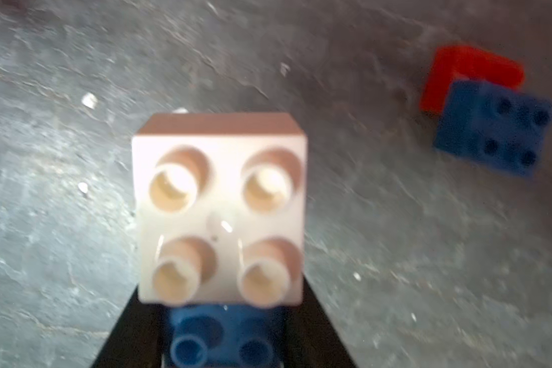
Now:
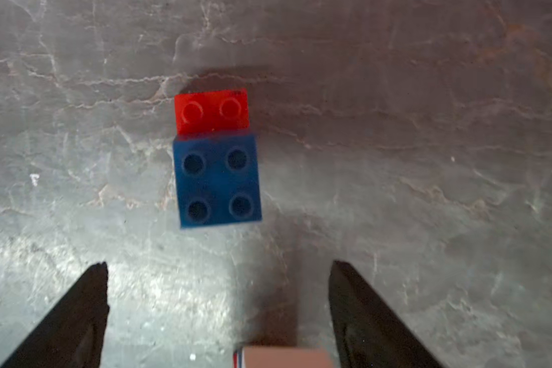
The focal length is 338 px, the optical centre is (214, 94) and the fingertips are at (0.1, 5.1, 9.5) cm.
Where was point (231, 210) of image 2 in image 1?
[518, 159]
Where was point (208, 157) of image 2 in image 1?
[517, 105]
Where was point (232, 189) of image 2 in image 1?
[528, 141]
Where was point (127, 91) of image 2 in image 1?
[393, 26]
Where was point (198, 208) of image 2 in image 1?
[490, 146]
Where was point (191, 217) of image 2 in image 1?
[483, 151]
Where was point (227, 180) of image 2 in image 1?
[525, 132]
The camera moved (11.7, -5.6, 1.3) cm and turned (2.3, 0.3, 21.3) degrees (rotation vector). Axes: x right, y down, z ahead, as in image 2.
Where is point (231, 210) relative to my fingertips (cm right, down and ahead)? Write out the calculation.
In image 1: (518, 159)
Lens distortion: small
Without the rotation = (518, 159) rotated by (-2.3, -0.3, -21.3) degrees = (521, 58)
Shift in x = 521 - 231 = 290 px
Pixels from centre = 521 - 214 = 307 px
Depth = (focal length * move right - pixels from centre * move ahead) / shift = (338 * 11.7 - 307 * 1.3) / 290 = (3954.6 - 399.1) / 290 = 3555.5 / 290 = 12.3 cm
Right of the camera ~ 0.6 cm
Down from the camera ~ 3.9 cm
From the fingertips = (right, down, depth) - fingertips = (0.6, 3.9, 12.3) - (0.1, 5.1, 9.5) = (0.5, -1.2, 2.8) cm
Between the fingers? no
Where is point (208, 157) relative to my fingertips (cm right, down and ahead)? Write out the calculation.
In image 1: (517, 105)
Lens distortion: small
Without the rotation = (517, 105) rotated by (-2.3, -0.3, -21.3) degrees = (498, 9)
Shift in x = 498 - 208 = 290 px
Pixels from centre = 498 - 214 = 284 px
Depth = (focal length * move right - pixels from centre * move ahead) / shift = (338 * 11.7 - 284 * 1.3) / 290 = (3954.6 - 369.2) / 290 = 3585.4 / 290 = 12.4 cm
Right of the camera ~ -0.2 cm
Down from the camera ~ 2.1 cm
From the fingertips = (right, down, depth) - fingertips = (-0.2, 2.1, 12.4) - (0.1, 5.1, 9.5) = (-0.3, -3.0, 2.9) cm
Between the fingers? no
